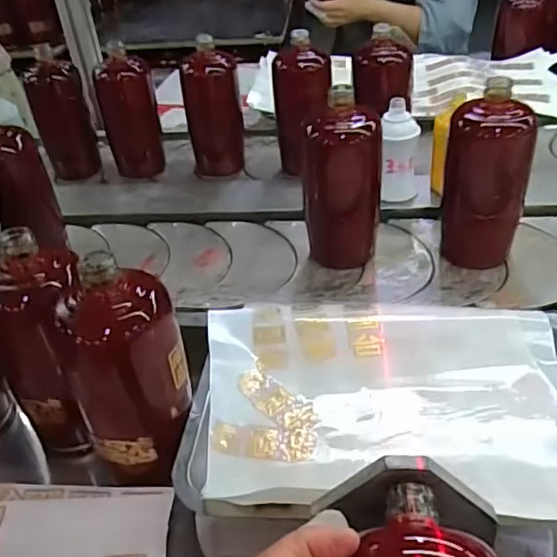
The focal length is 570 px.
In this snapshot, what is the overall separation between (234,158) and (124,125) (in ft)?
0.540

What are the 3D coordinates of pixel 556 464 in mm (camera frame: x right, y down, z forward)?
(184, 123, 378)

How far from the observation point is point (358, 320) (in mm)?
504

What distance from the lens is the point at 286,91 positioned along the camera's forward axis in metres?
0.777

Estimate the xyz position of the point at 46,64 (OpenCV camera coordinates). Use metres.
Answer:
(-0.329, -0.304, 0.813)

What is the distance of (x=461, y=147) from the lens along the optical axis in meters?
0.564

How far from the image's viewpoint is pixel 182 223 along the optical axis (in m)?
0.732

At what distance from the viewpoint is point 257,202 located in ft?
2.498

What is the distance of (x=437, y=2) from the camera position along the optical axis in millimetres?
1317

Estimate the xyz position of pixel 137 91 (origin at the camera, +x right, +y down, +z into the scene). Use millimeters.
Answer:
(-202, -268, 819)

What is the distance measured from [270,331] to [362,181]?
191 millimetres

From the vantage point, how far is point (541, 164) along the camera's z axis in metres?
0.826

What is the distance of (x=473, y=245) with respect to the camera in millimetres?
615

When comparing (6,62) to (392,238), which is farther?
(6,62)

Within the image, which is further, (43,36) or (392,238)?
(43,36)

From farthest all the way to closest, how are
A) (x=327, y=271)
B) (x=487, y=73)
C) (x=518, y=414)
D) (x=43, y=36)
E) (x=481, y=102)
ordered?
1. (x=43, y=36)
2. (x=487, y=73)
3. (x=327, y=271)
4. (x=481, y=102)
5. (x=518, y=414)

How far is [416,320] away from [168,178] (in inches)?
19.68

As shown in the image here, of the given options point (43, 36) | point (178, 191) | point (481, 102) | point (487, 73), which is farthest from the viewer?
point (43, 36)

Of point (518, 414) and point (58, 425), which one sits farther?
point (58, 425)

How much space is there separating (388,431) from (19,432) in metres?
0.335

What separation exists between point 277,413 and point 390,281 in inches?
9.19

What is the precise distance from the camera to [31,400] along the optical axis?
1.470 ft

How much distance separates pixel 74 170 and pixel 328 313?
1.759ft
